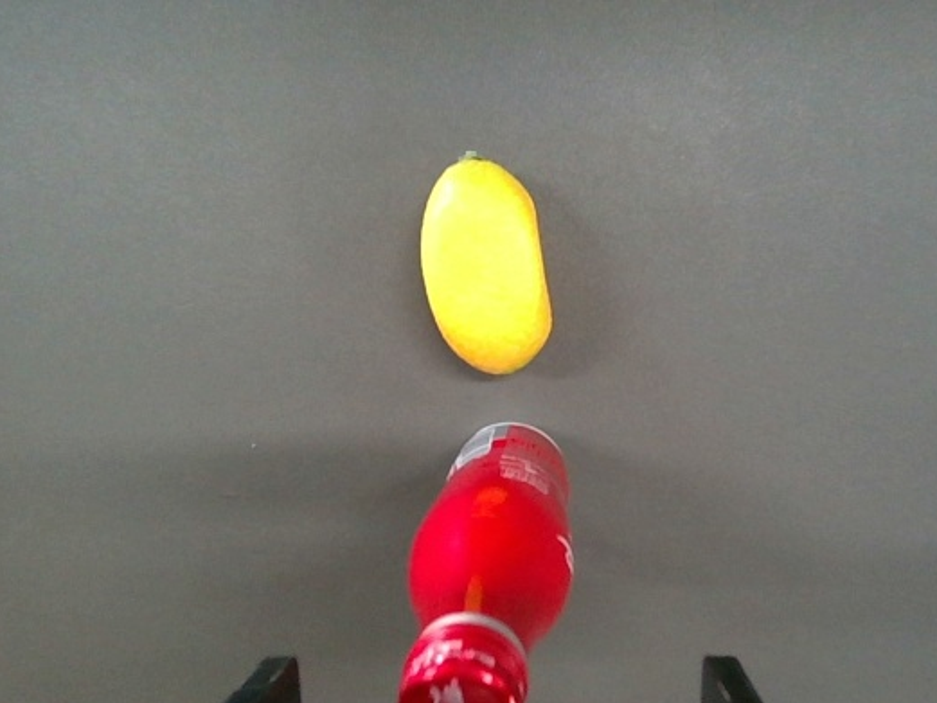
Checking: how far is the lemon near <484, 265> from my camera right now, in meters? Around 0.258 m.
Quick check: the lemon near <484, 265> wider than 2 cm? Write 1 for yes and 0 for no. 1
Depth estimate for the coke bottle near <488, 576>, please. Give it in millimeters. 184 mm.
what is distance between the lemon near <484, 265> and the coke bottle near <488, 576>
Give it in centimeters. Straight line: 12.5 cm.
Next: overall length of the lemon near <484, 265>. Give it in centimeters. It measures roughly 8.4 cm.
